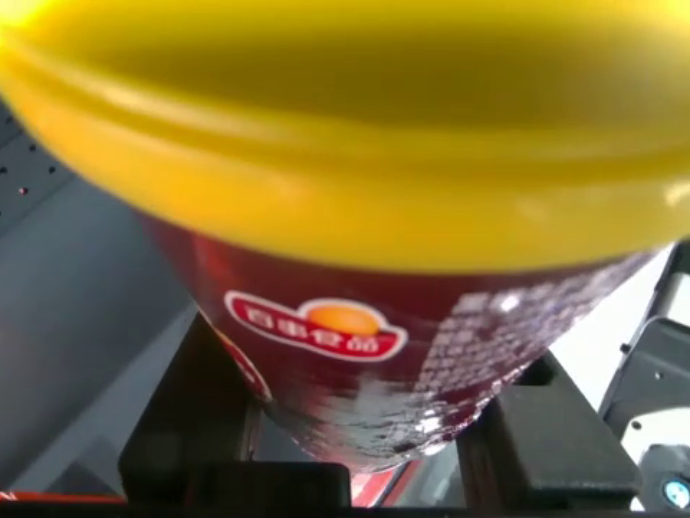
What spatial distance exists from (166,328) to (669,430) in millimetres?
376

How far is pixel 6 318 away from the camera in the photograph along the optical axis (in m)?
0.296

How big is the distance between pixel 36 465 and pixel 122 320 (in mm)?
96

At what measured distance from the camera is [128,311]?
30.2cm

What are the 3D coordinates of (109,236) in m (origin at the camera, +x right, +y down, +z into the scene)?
(-0.170, -0.016, 0.326)

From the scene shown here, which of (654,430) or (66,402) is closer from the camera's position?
(66,402)

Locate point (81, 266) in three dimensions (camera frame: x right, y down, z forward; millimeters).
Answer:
(-184, 5, 314)

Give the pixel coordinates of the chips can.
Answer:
(368, 359)

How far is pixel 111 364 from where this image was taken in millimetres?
285

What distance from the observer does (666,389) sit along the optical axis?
39.3 cm

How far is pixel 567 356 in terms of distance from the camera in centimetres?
42.3

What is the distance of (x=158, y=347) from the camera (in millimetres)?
289

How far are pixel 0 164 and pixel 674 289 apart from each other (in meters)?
0.537

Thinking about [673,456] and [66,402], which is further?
[673,456]

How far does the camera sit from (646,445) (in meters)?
0.362

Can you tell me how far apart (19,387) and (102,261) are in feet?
0.312

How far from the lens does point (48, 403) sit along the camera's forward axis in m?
0.273
